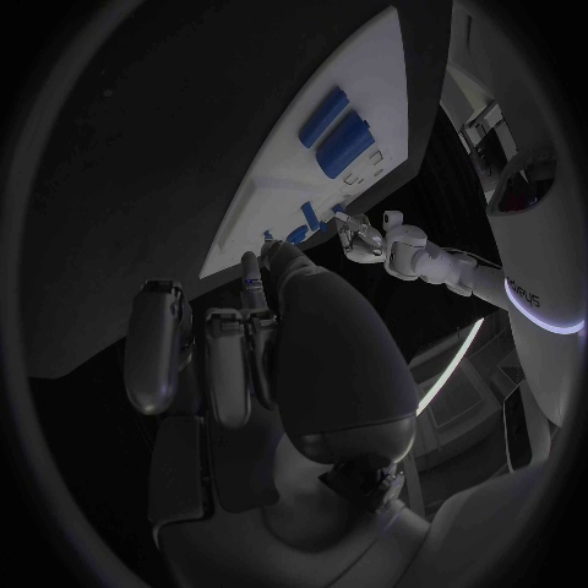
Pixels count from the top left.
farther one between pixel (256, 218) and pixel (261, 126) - pixel (256, 218)
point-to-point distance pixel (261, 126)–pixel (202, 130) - 5.1 cm
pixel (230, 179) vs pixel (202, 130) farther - pixel (230, 179)
